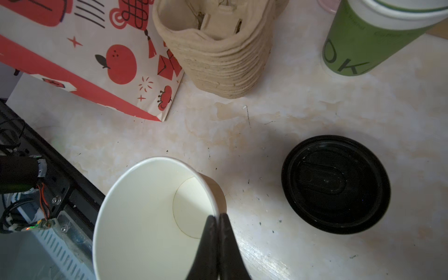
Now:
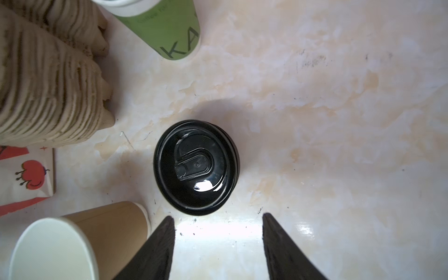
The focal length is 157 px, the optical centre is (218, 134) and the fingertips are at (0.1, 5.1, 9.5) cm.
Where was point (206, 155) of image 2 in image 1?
[342, 178]
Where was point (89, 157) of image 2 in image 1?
[206, 109]
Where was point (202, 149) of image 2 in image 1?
[338, 171]
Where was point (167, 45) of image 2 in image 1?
[355, 60]
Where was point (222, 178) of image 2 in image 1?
[344, 206]
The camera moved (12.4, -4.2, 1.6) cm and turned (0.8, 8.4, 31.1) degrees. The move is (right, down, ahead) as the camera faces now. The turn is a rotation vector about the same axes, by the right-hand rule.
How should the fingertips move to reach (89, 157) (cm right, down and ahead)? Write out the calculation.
Match in image 1: (206, 109)
Lens distortion: small
With the camera's turn undone = (206, 109) rotated by (-0.8, -8.4, -31.1) degrees = (173, 127)
Disparity in x = 173 - 89 = 84 px
Pixels from centre = 173 - 218 = -45 px
Depth = (focal length * move right - pixels from centre * move ahead) / disparity = (157 * 12.4 - (-45) * 1.6) / 84 = (1946.8 - (-72)) / 84 = 2018.8 / 84 = 24.0 cm
Right of the camera: about -19.7 cm
Down from the camera: about 3.2 cm
Offset = (right, down, depth) - fingertips = (-19.7, 3.2, 24.0) - (0.1, 5.1, 9.5) = (-19.8, -1.9, 14.5) cm
Would the fingertips close on that exact spot? no
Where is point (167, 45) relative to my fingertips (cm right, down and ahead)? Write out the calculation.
Match in image 1: (355, 60)
Lens distortion: small
With the camera's turn undone = (355, 60) rotated by (-0.8, -8.4, -31.1) degrees = (269, 20)
Disparity in x = 269 - 167 = 102 px
Pixels from centre = 269 - 218 = 51 px
Depth = (focal length * move right - pixels from centre * move ahead) / disparity = (157 * 12.4 - 51 * 1.6) / 102 = (1946.8 - 81.6) / 102 = 1865.2 / 102 = 18.3 cm
Right of the camera: about -6.0 cm
Down from the camera: about -9.7 cm
Offset = (right, down, depth) - fingertips = (-6.0, -9.7, 18.3) - (0.1, 5.1, 9.5) = (-6.1, -14.8, 8.8) cm
Would the fingertips close on that exact spot? no
